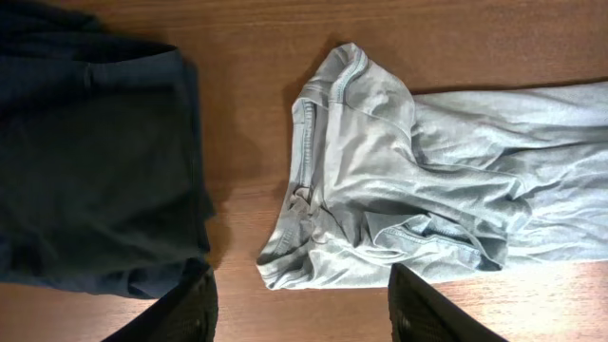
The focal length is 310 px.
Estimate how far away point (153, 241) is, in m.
0.250
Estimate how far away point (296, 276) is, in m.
0.319
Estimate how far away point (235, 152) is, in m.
0.308
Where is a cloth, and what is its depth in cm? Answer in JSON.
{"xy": [106, 208], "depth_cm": 24.6}
